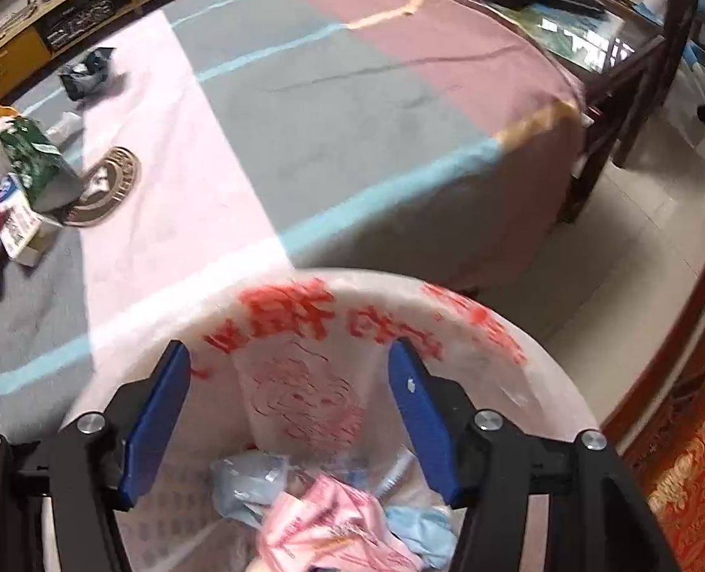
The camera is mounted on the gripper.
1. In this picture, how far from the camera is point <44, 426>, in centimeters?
approx. 17.1 centimeters
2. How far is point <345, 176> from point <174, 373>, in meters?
approx. 0.166 meters
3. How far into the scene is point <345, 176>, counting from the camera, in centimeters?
approx. 22.8 centimeters
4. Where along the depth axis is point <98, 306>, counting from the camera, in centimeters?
approx. 20.2 centimeters
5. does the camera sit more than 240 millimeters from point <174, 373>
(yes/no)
no
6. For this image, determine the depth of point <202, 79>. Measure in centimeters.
approx. 29.8 centimeters
